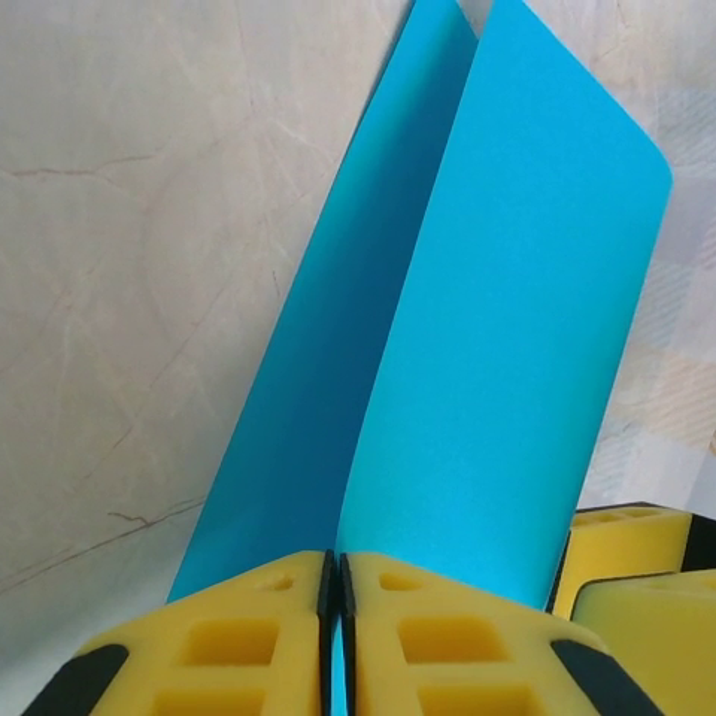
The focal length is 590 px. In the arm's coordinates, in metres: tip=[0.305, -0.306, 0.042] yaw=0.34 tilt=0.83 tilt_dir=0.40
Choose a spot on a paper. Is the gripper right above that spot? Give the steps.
Paper: at (488, 343)
Where the gripper would land: (277, 542)
Gap right in the image ≈ 0.050 m
Gap up in the image ≈ 0.025 m
Image right, in the arm's axes = (cos(yaw), sin(yaw)) = (cos(0.34), sin(0.34)) = (0.943, 0.333)
Image up, in the arm's axes = (-sin(yaw), cos(yaw)) = (-0.333, 0.943)
Move = gap right × image right + gap up × image up = 0.050 × (0.943, 0.333) + 0.025 × (-0.333, 0.943) = (0.039, 0.040) m
Goal = tip + move = (0.305, -0.306) + (0.039, 0.040) = (0.344, -0.266) m
Length of the move = √(0.039² + 0.040²) = 0.056 m
Lined up (within 0.02 m)? 0.056 ≥ 0.02, so no
